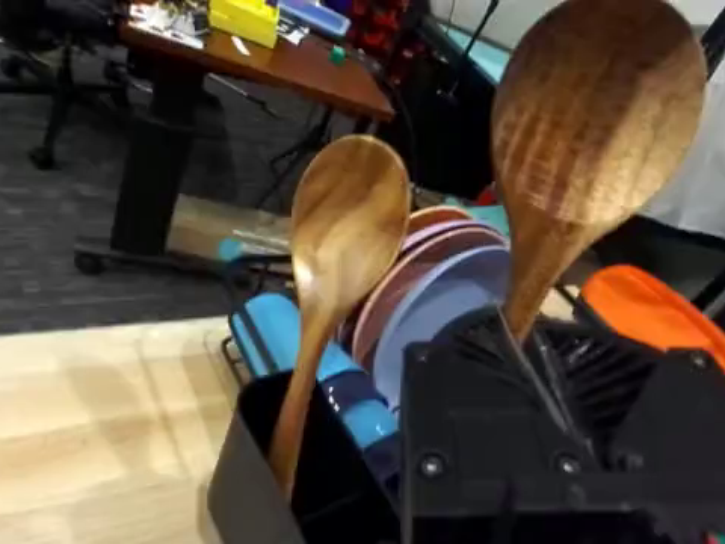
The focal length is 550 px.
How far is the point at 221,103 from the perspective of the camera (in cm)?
269.4

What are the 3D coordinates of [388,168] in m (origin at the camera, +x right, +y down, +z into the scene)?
(0.015, -0.057, 0.301)

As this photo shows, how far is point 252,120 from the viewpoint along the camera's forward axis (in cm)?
271.5

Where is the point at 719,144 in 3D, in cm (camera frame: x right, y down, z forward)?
(97.2, -34.7, 144.3)

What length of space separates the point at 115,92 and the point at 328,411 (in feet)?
7.589

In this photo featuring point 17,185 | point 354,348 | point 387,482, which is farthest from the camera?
point 17,185

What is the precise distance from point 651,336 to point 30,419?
61.8 cm

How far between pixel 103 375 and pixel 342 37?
58.22 inches

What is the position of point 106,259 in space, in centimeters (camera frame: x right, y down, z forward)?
(-69.4, -3.4, 154.6)

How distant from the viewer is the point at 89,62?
243.8cm

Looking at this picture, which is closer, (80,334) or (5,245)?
(80,334)

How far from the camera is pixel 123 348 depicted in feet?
1.460

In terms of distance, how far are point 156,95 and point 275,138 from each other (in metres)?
1.279

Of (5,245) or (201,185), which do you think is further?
(201,185)

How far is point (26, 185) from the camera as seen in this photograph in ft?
5.695

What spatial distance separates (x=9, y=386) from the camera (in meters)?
0.387

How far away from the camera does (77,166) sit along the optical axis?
1.905 meters

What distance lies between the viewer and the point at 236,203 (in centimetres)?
210.0

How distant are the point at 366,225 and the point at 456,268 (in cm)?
15.6

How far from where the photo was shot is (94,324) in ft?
4.708

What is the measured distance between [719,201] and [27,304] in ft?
6.364

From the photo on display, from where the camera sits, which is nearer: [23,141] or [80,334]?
[80,334]

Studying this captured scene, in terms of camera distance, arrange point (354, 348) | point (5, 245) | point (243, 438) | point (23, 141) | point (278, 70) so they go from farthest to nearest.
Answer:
point (23, 141) → point (5, 245) → point (278, 70) → point (354, 348) → point (243, 438)
